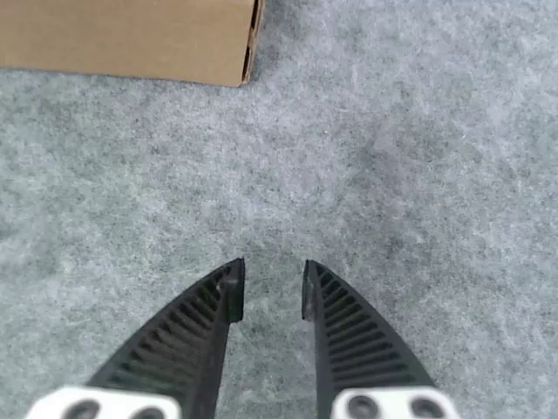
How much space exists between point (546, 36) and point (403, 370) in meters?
0.20

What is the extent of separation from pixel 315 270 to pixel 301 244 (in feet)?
0.12

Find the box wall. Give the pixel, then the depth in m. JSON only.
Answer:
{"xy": [122, 35], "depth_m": 0.134}

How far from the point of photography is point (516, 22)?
0.649 ft

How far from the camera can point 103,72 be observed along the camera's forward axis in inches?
6.04

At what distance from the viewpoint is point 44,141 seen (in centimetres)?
14.9

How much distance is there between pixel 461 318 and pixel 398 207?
0.167ft

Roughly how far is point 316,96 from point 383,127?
3.2 centimetres

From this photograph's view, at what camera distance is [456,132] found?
177 mm

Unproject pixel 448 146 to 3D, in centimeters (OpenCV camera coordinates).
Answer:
(7.1, -2.8, 17.4)

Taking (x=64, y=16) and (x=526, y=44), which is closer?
(x=64, y=16)

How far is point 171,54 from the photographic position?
5.69 inches

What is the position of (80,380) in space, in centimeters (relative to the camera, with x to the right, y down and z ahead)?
(-7.1, 5.8, 13.5)

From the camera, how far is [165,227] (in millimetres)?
148

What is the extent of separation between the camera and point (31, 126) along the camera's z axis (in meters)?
0.15

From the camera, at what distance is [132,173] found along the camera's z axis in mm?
151
